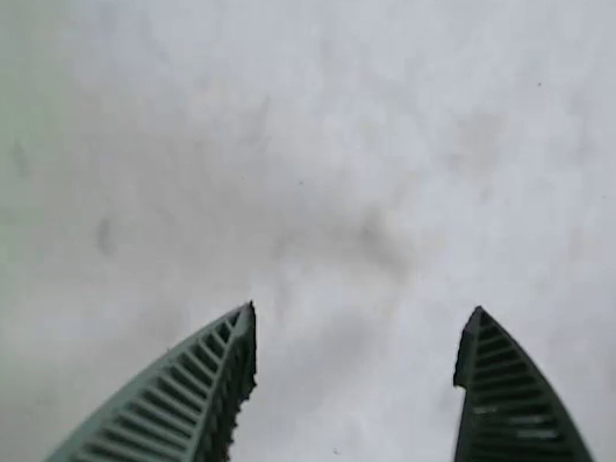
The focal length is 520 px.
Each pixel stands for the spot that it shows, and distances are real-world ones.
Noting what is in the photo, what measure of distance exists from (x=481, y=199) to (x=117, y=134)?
0.105 meters

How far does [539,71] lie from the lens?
0.480ft

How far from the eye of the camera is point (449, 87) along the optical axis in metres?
0.147

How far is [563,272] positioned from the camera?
151mm

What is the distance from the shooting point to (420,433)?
155 mm

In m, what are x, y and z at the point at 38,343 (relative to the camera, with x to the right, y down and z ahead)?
(-0.080, 0.033, 0.154)

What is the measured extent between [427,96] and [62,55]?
103 mm

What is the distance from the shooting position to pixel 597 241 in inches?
5.91

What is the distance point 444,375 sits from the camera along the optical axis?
0.504 feet

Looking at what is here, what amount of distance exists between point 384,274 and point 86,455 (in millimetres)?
93

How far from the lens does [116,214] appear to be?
0.150m

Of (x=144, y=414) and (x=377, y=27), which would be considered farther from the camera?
(x=377, y=27)

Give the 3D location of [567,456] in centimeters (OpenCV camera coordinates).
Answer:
(4.1, 3.5, 8.4)

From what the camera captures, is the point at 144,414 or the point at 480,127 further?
the point at 480,127

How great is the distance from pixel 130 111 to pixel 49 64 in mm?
27

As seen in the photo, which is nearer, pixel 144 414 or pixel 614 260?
pixel 144 414

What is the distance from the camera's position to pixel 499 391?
0.324 feet

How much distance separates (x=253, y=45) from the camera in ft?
0.479

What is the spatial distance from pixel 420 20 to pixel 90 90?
3.72 inches

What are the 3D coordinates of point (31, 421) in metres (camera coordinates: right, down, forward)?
(-0.083, 0.057, 0.156)

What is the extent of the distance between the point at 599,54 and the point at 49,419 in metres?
0.188
